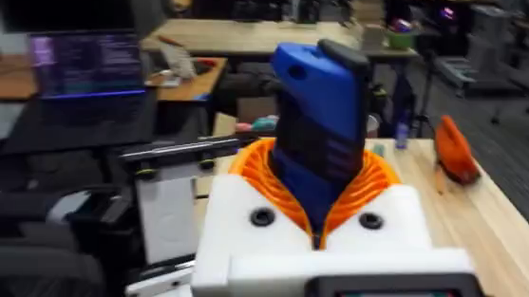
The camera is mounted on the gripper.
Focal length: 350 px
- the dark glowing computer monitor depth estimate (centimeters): 108
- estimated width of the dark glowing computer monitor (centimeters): 19
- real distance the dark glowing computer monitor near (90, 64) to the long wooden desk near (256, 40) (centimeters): 139
